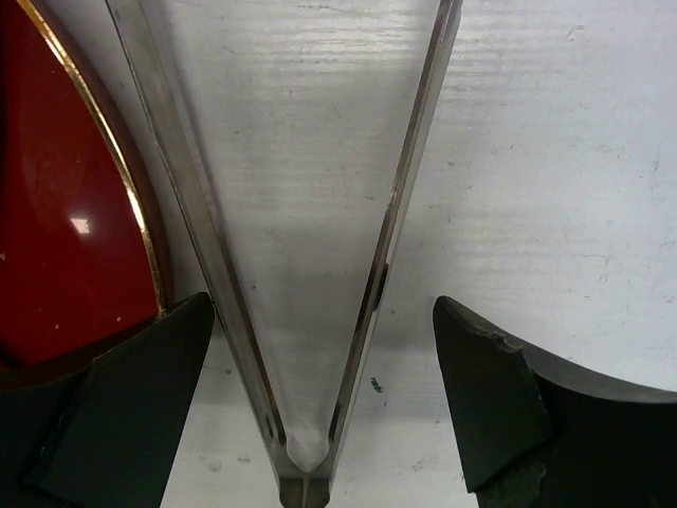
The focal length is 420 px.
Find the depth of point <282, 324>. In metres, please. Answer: 0.163 m.
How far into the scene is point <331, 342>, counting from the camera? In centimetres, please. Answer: 16.5 cm.
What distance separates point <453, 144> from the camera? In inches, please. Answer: 5.3 in.
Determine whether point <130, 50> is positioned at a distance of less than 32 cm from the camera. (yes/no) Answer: Yes.
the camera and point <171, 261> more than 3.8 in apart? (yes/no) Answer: Yes.
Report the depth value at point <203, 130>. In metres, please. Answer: 0.138 m.
